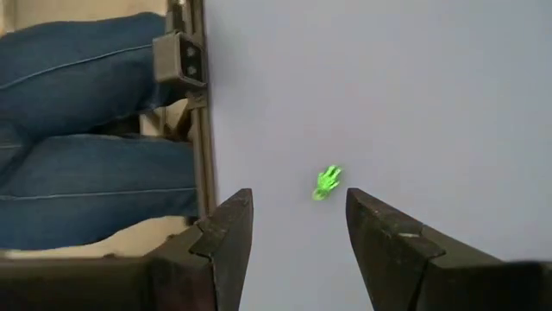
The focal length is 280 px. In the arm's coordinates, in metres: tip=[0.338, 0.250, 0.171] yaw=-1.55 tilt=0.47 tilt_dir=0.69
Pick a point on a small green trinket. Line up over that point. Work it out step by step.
Small green trinket: pixel (328, 182)
Spot straight below the gripper: (338, 175)
Gap right in the picture ~ -0.009 m
Gap up in the picture ~ -0.006 m
Picture right, in the arm's axes = (cos(yaw), sin(yaw)) = (cos(-1.55), sin(-1.55)) = (0.021, -1.000)
Picture up, in the arm's axes = (-sin(yaw), cos(yaw)) = (1.000, 0.021)
Move = gap right * picture right + gap up * picture up = -0.009 * (0.021, -1.000) + (-0.006) * (1.000, 0.021) = (-0.006, 0.009) m
Goal = tip + move = (0.338, 0.250) + (-0.006, 0.009) = (0.332, 0.259) m
Distance to move = sqrt((-0.006)**2 + 0.009**2) = 0.011 m
Lined up before moving (within 0.02 m)? 0.011 < 0.02, so yes
